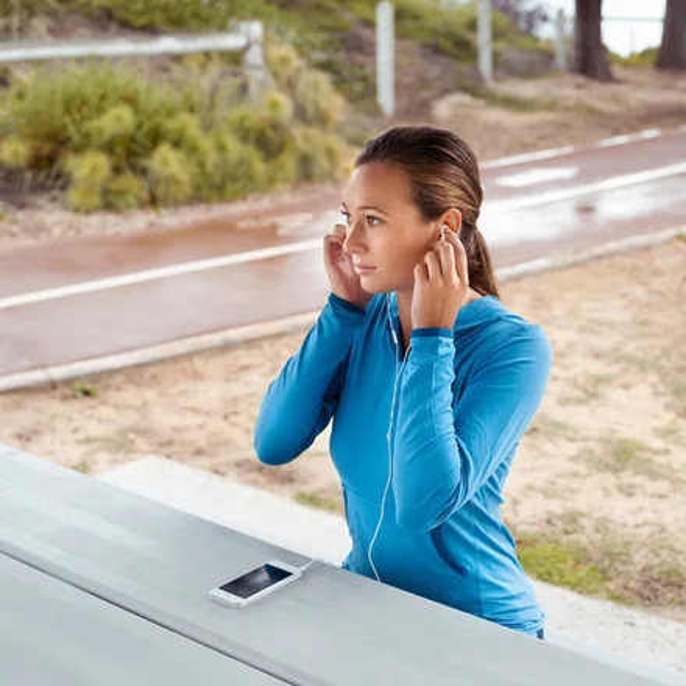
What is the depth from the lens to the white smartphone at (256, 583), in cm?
182.5
